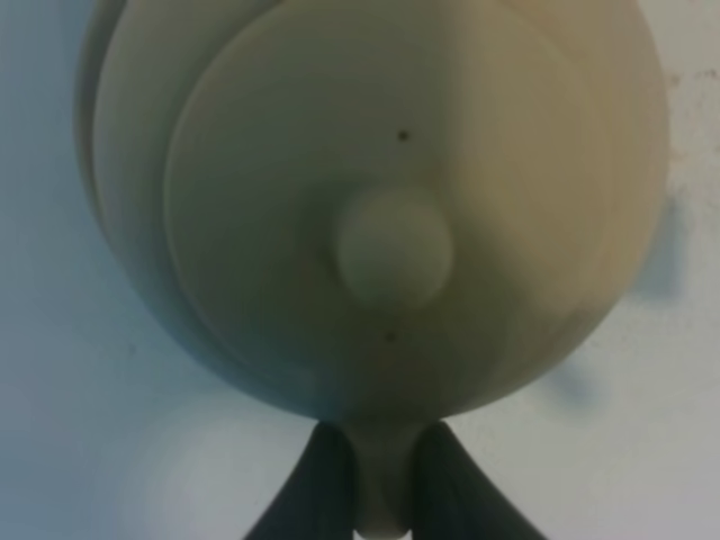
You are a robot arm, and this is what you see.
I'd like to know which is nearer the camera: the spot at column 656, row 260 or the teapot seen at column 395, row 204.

the teapot seen at column 395, row 204

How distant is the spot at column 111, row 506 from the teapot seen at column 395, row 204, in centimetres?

approximately 14.2cm

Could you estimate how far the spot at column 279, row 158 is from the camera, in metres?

approximately 0.097m

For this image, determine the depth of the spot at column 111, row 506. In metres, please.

approximately 0.191m

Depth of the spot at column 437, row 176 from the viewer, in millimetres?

approximately 97mm

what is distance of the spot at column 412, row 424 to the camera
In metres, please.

approximately 0.112m

